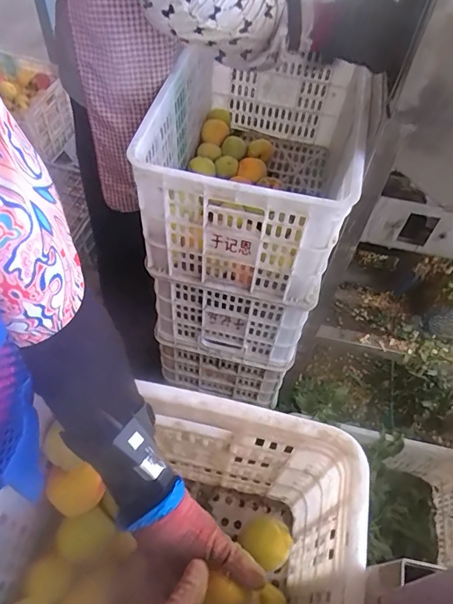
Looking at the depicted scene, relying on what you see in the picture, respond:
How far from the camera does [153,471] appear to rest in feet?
1.216

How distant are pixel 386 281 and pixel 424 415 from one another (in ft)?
1.894

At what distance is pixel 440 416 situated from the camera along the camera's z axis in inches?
58.26

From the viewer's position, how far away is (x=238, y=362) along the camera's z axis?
1.094 m

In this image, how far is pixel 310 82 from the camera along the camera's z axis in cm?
96.5

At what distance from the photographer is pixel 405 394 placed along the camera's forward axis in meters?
1.535

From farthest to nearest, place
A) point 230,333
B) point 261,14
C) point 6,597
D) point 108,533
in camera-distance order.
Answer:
point 230,333, point 261,14, point 108,533, point 6,597

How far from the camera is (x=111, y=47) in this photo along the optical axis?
0.765 metres

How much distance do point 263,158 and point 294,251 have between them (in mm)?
415

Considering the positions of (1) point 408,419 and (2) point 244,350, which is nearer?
(2) point 244,350

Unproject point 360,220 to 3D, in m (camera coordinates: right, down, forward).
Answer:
(0.243, -0.147, 0.814)

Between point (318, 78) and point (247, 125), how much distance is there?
0.713 ft

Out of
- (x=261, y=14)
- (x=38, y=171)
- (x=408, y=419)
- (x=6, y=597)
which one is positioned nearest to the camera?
(x=38, y=171)

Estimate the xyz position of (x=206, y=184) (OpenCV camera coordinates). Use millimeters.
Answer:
(-28, -167, 637)

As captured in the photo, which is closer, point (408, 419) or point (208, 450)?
point (208, 450)

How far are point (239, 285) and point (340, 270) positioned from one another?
0.474m

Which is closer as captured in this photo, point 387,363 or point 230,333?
point 230,333

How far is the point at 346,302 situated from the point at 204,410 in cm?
87.4

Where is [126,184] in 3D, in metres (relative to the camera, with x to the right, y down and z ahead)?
(-0.210, -0.247, 0.944)

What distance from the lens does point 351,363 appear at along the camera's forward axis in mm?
1570

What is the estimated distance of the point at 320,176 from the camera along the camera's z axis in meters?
1.024

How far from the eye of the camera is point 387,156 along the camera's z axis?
2.293ft

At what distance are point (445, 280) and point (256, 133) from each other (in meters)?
0.572
